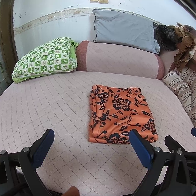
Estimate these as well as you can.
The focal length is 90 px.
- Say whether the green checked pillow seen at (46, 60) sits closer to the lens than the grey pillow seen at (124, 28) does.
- yes
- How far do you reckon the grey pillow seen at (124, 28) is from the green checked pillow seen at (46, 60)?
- I'd say 70.8cm.
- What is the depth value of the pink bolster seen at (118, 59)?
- I'd estimate 66.3cm.
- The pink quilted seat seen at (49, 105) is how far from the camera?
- Depth: 32.0cm.
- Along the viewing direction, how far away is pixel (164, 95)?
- Around 47.4cm.
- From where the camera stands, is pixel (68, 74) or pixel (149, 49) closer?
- Should be pixel (68, 74).
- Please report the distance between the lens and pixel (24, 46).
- Maybe 82.3cm.
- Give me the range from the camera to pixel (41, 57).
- Maybe 50.5cm.
